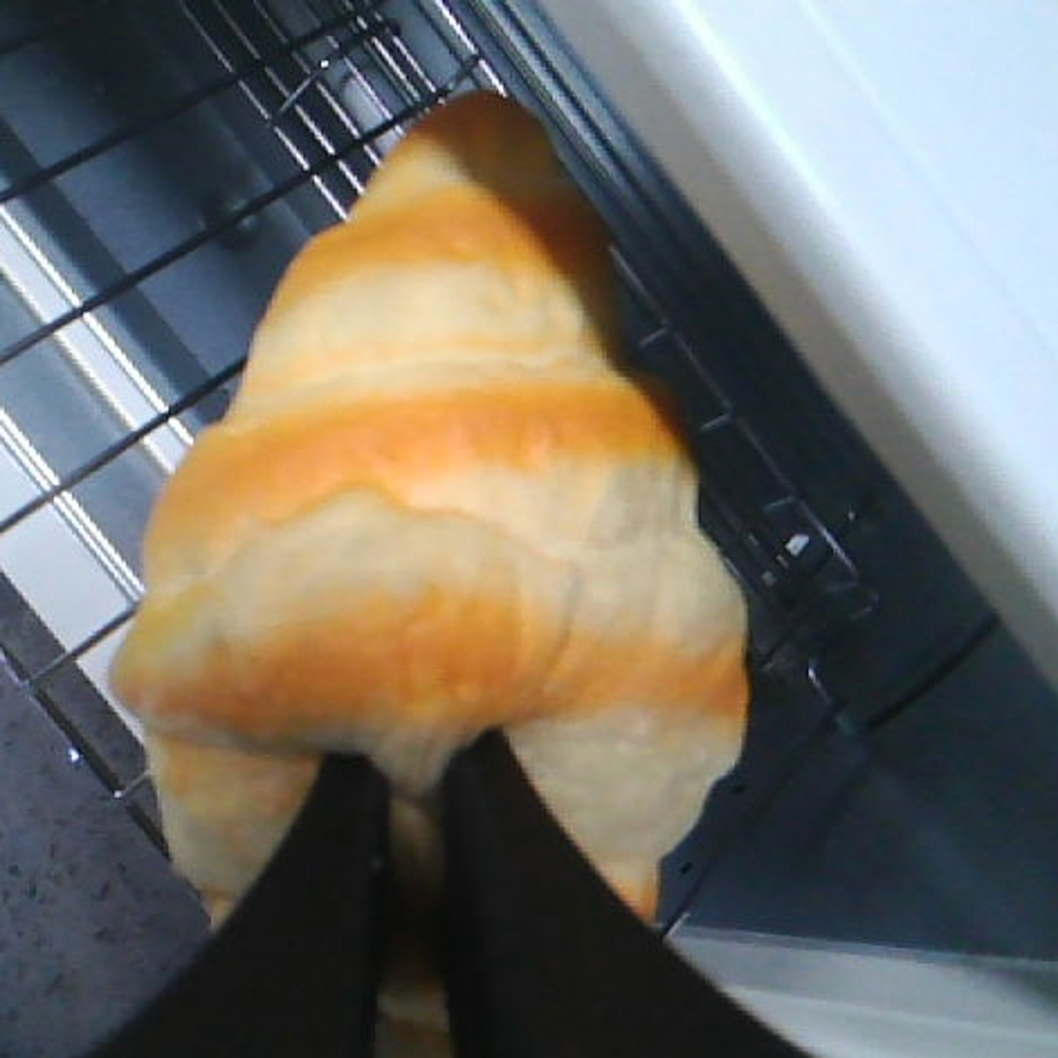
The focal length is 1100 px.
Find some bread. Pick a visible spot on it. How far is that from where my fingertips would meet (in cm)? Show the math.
Where the fingertips would meet: pixel (428, 814), depth ≈ 11.7 cm
Bread: pixel (436, 542), depth ≈ 10.5 cm
Ahead = object depth - fingertip depth = 10.5 - 11.7 = -1.2 cm
Right of the fingertips ≈ 0.1 cm
Down from the fingertips ≈ -2.9 cm
Distance = √(ahead² + right² + down²) = √((-1.2)² + 0.1² + (-2.9)²) = 3.1 cm
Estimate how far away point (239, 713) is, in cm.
10.7
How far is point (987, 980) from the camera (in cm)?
16.1
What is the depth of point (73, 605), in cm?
20.6
